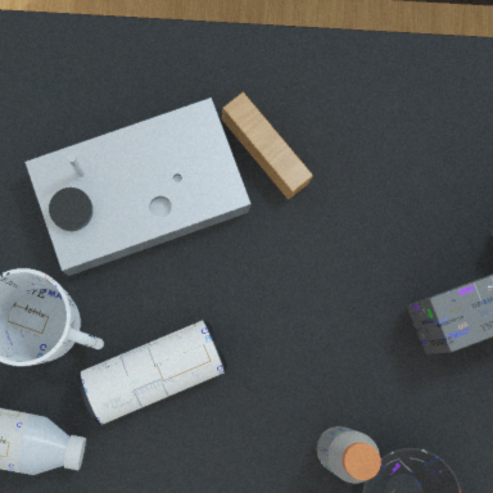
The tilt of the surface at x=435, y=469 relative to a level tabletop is 53°.
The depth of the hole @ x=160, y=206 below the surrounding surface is 1.1 cm.
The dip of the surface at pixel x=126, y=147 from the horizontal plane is 0°.
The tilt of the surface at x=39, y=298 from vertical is 90°.
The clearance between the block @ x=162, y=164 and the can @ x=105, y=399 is 8.7 cm.
